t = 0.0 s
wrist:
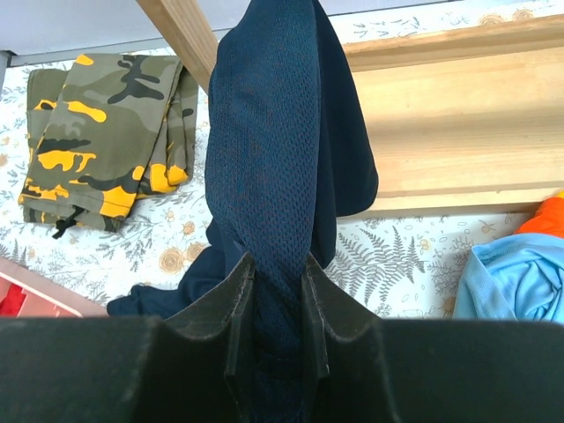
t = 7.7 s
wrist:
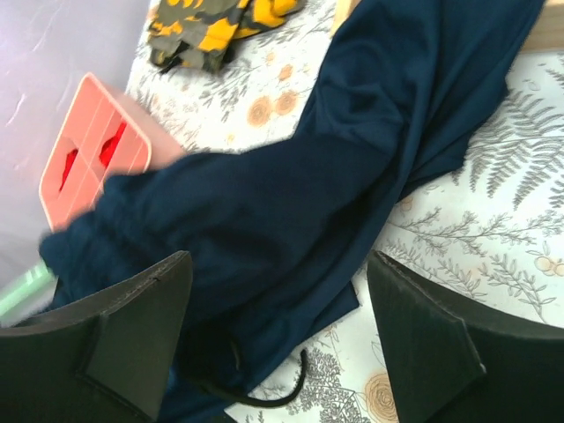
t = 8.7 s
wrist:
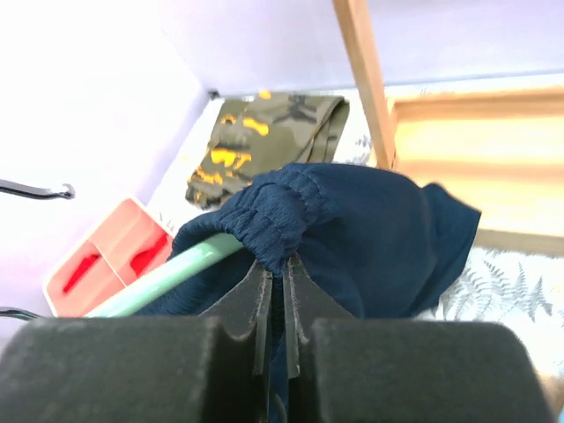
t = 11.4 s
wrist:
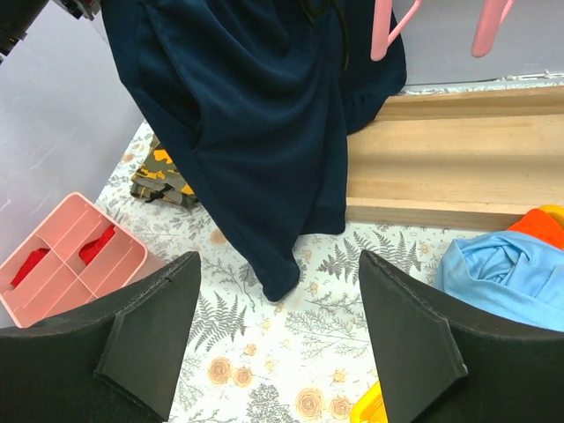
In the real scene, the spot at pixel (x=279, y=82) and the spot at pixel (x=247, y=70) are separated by five centimetres, point to point.
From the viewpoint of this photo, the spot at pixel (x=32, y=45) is seventy-one centimetres away.
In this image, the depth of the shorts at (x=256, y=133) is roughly thirty-six centimetres.
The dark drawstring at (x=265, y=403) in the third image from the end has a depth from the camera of thirty-three centimetres.
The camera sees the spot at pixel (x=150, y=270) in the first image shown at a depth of fifty-two centimetres.
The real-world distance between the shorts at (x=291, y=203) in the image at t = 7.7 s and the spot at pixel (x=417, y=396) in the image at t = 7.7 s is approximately thirteen centimetres.
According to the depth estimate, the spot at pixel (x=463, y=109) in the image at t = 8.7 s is fifty-four centimetres from the camera.
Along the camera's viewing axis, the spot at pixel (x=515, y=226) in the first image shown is forty-four centimetres out.
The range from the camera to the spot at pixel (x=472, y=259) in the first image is thirty-seven centimetres.
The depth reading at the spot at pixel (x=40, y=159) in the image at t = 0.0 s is fifty-four centimetres.
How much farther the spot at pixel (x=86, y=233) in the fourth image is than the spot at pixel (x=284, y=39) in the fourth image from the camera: thirty-one centimetres.
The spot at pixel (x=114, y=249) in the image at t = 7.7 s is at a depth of seventeen centimetres.
